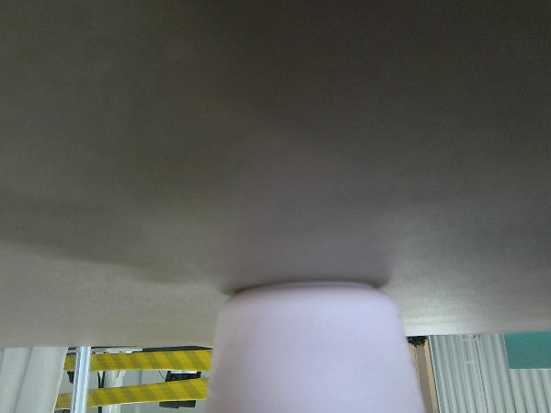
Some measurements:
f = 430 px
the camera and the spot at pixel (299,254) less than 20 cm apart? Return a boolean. true
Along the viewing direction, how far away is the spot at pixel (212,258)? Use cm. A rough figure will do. 9 cm
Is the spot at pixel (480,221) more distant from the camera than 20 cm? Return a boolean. false
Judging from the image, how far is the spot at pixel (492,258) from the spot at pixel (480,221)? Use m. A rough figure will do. 0.04 m
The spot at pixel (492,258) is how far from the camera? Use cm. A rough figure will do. 10 cm
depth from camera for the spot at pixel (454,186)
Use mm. 55 mm
